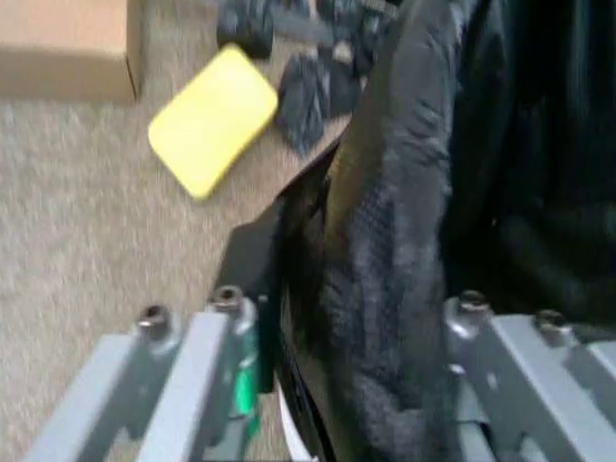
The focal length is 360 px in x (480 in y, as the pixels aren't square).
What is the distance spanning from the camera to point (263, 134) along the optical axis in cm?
34.1

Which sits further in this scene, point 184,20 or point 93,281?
point 184,20

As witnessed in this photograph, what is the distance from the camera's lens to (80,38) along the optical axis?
26.3 cm

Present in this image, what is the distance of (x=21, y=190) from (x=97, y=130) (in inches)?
2.54

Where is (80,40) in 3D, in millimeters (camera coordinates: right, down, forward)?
(-169, -106, 263)

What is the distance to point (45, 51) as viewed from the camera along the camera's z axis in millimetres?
258

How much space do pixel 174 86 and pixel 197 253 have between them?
124 millimetres

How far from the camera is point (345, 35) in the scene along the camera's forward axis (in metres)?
0.41

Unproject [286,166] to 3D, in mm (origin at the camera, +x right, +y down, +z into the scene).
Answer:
(-20, -46, 339)

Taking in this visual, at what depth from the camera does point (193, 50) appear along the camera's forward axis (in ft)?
1.13

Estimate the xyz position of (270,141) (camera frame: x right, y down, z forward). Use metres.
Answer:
(-0.036, -0.063, 0.341)

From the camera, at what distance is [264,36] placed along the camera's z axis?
1.145 ft

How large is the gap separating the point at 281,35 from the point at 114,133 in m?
0.18

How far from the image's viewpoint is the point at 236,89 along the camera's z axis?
32.4 centimetres

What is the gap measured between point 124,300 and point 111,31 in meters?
0.15

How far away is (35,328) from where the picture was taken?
251 mm

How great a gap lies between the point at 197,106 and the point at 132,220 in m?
0.09

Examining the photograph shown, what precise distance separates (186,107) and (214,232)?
0.277 feet

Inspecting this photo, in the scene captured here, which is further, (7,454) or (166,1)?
(166,1)

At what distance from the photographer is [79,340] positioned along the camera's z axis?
0.26 m
